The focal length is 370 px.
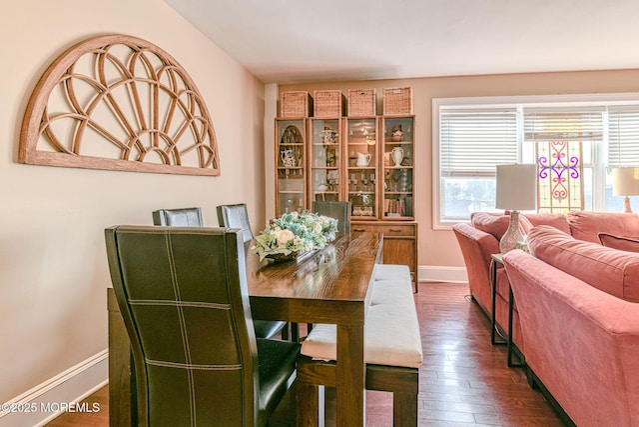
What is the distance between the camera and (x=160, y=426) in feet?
4.04

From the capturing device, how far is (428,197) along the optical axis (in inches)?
183

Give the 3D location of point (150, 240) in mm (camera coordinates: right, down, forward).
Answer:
(-491, 78, 1074)

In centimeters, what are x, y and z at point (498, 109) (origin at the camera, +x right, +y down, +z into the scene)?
(218, -126, 451)

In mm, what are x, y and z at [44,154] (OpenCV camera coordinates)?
(-1341, -287, 1804)

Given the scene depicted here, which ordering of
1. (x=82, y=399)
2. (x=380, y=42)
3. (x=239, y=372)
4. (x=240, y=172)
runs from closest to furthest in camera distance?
1. (x=239, y=372)
2. (x=82, y=399)
3. (x=380, y=42)
4. (x=240, y=172)

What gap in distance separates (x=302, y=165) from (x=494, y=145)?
7.85 feet

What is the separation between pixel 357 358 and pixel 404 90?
12.2 feet

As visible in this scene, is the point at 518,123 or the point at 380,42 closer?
the point at 380,42

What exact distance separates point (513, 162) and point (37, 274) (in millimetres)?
4719

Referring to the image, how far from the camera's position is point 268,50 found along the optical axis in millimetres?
3656

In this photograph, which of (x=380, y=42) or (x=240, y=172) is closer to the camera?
(x=380, y=42)

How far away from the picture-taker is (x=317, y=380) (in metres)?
1.34

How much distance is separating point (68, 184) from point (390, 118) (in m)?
3.34

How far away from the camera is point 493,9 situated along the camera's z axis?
2.81 m

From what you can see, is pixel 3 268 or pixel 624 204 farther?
pixel 624 204

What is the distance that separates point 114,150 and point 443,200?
12.3 feet

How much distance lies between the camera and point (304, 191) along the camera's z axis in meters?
4.50

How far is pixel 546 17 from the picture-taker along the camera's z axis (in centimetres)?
295

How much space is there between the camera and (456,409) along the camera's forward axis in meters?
1.90

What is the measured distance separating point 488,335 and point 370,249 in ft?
4.51

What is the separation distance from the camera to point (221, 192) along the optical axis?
3.66 metres

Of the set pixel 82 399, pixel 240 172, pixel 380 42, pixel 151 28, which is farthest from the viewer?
pixel 240 172
